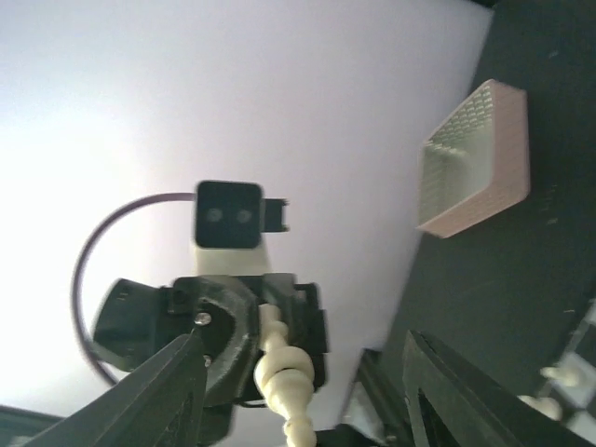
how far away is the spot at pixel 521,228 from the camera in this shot 16.5 in from the camera.
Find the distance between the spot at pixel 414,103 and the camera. I'd estimate 27.5 in.
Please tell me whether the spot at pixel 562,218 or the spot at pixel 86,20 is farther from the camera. The spot at pixel 86,20.
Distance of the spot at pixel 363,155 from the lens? It's about 27.6 in away.
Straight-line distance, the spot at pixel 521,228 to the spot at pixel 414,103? I get 14.5 in.
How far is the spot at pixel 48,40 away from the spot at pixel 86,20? About 2.9 in.
